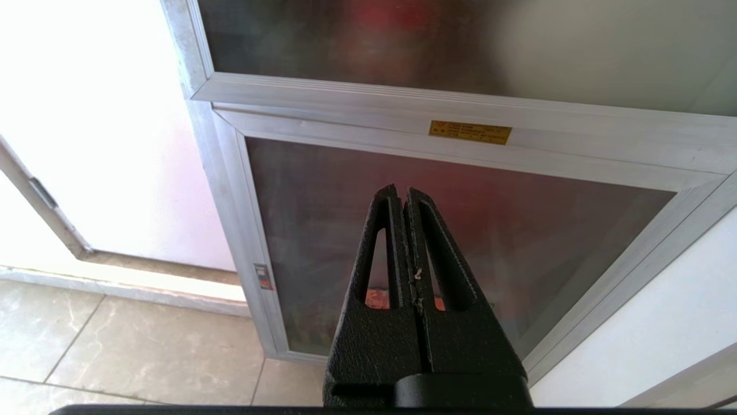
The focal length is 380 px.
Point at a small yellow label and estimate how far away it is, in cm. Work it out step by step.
Position in the image: (470, 132)
Edge pixels: (429, 129), (509, 136)
Size in pixels = sqrt((509 - 429)**2 + (136 - 129)**2) = 80 px
True size ~ 8.9 cm
Depth = focal length * true size / size in pixels = 380 * 8.9 / 80 = 42.3 cm
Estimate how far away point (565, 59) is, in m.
0.358
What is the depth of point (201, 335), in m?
1.169
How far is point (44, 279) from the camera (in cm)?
122.3
